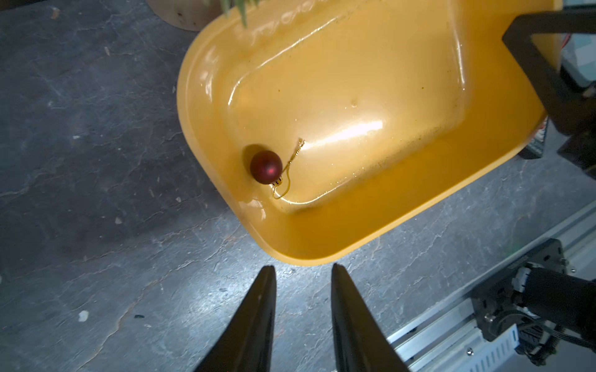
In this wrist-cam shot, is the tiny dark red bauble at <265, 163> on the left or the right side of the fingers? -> left
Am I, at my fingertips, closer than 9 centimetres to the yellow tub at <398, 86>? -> no
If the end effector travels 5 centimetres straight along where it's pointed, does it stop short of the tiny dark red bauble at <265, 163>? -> yes
